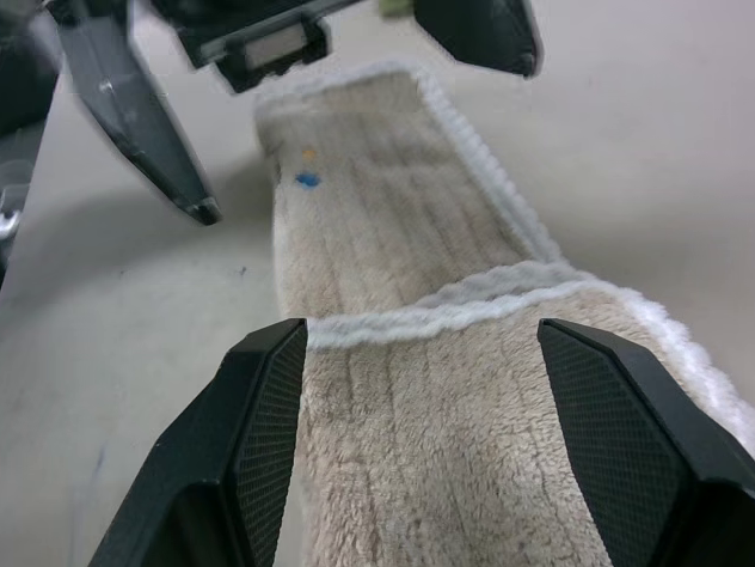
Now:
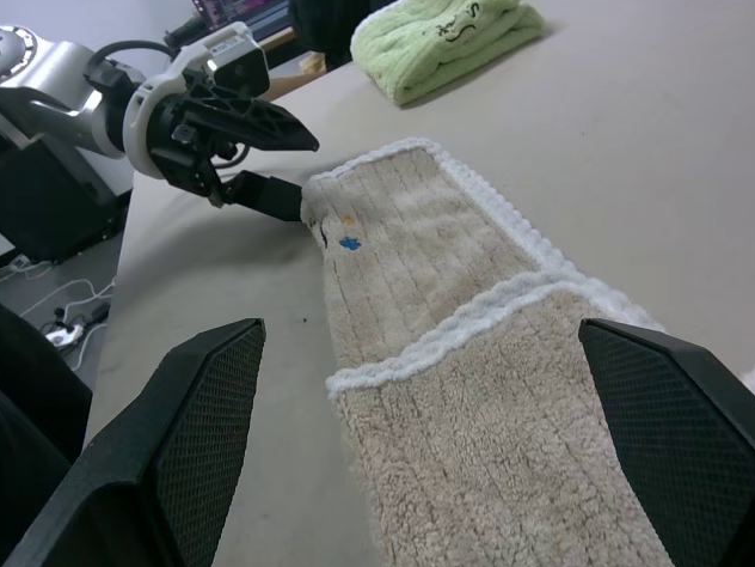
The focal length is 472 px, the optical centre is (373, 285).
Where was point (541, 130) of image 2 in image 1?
[542, 72]
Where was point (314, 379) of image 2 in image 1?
hidden
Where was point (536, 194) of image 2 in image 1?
[529, 152]
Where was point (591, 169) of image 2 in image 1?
[595, 130]
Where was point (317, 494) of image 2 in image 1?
hidden
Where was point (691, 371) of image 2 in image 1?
on the gripper
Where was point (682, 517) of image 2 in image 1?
on the gripper
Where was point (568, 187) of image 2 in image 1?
[565, 148]
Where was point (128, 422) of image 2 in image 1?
on the gripper
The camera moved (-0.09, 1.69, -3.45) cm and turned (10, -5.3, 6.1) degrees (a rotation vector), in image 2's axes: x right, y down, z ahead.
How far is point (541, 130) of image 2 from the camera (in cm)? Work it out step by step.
In image 1: (542, 72)
Lens distortion: small
Without the rotation = (542, 72) rotated by (-10, 5.3, -6.1) degrees = (561, 141)
Disparity in x = 561 - 541 = 20 px
Pixels from centre = 561 - 373 = 188 px
Depth = (focal length × move right - pixels from centre × move ahead) / disparity = (472 × (-0.09) - 188 × (-3.45)) / 20 = (-42.48 - (-648.6)) / 20 = 606.12 / 20 = 30.3 cm
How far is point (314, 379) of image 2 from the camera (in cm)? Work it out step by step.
In image 1: hidden, so can't triangulate
Estimated depth ≈ 21.1 cm
